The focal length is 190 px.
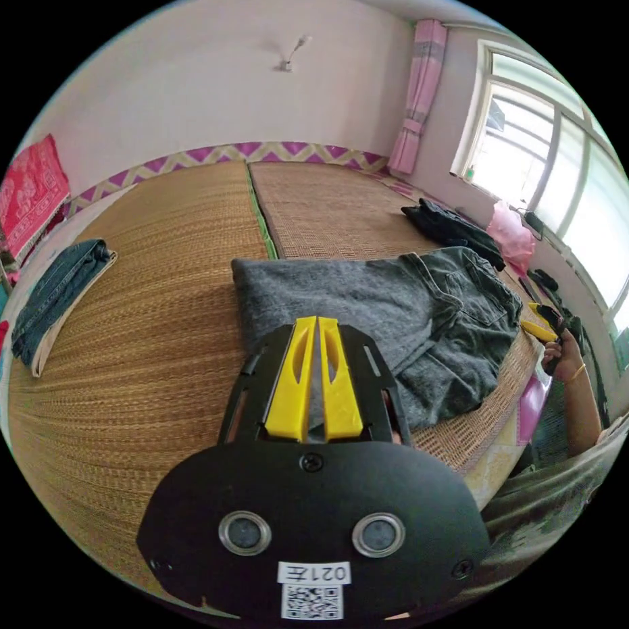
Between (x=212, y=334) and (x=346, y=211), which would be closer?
(x=212, y=334)

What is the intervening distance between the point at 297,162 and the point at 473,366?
295.6cm

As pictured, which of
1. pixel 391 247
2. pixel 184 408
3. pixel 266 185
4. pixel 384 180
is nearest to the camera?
pixel 184 408

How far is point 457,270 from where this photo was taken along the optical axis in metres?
0.62

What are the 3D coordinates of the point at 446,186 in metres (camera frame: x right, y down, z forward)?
(1.845, -1.798, 1.904)

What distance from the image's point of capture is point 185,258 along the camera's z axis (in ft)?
1.75

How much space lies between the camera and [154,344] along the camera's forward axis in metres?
0.33

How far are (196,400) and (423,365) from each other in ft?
1.56

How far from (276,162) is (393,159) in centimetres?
182.2

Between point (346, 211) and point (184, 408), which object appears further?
point (346, 211)

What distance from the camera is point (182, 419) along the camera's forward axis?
0.822 ft

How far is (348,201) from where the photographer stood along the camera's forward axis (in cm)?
113.3

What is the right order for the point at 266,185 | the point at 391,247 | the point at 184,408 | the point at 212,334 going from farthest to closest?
the point at 266,185 → the point at 391,247 → the point at 212,334 → the point at 184,408

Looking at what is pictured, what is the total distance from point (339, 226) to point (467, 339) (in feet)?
2.29

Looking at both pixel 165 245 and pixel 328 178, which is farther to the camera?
pixel 328 178

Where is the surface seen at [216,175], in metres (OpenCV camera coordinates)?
(-0.929, -1.313, 1.369)

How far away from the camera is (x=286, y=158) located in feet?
7.17

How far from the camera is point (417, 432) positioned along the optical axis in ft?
1.01

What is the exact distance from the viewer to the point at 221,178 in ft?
4.24

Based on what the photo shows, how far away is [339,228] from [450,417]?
0.82 metres

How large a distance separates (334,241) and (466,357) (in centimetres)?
61.0

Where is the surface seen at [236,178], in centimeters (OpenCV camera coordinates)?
(-65.5, -113.8, 127.8)

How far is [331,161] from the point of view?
2.41 metres
